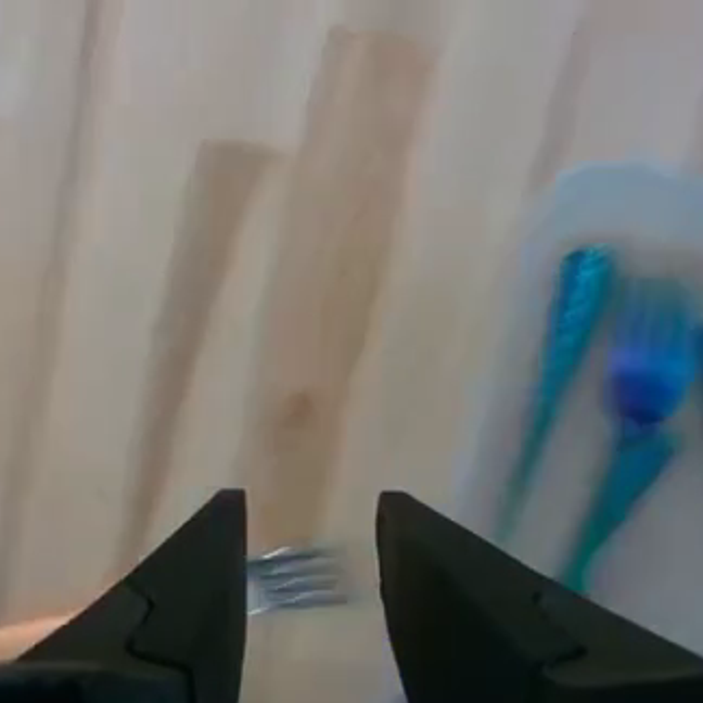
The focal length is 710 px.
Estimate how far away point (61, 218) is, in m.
0.310
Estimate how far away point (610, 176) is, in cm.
24.4
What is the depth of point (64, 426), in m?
0.321
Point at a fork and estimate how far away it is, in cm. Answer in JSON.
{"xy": [656, 324], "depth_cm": 24.3}
